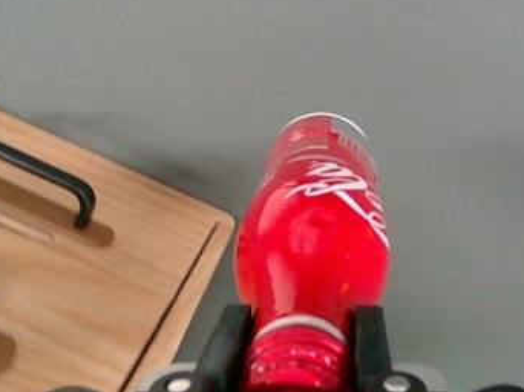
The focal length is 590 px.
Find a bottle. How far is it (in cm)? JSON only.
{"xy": [313, 244], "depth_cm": 17.0}
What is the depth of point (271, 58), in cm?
52.0
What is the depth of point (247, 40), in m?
0.516
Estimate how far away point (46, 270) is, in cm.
36.6
